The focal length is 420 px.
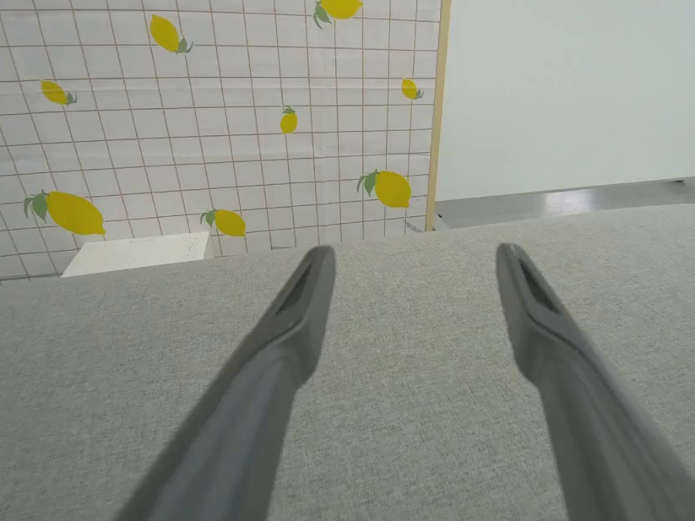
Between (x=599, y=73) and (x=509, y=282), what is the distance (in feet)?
4.03

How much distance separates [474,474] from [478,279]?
0.516ft

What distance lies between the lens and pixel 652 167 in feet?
4.01

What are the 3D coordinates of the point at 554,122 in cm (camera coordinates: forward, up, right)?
(106.6, 38.3, 56.9)

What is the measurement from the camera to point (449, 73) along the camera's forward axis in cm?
94.3

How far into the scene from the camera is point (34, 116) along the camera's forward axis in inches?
27.82

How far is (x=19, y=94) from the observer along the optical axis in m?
0.68

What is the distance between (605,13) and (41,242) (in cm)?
135.8

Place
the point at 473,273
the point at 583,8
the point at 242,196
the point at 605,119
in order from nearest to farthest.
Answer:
1. the point at 473,273
2. the point at 242,196
3. the point at 583,8
4. the point at 605,119

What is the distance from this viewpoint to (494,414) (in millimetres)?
209

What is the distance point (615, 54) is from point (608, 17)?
0.10 m

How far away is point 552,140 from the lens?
3.598ft

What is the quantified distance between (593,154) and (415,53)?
2.400 feet

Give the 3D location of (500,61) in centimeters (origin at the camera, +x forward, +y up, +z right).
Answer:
(95.2, 49.1, 37.3)

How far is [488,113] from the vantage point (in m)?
1.02

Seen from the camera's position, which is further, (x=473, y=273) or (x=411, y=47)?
(x=411, y=47)

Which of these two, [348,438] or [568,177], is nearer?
[348,438]

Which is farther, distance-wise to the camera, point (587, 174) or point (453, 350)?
point (587, 174)

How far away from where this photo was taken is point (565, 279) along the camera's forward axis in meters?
0.31

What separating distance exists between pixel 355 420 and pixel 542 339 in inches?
5.57

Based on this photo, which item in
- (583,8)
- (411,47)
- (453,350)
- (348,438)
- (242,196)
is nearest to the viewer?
(348,438)

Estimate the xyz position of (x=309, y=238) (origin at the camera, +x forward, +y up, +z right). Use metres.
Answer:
(0.919, 0.049, -0.081)

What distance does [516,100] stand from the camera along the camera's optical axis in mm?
1012
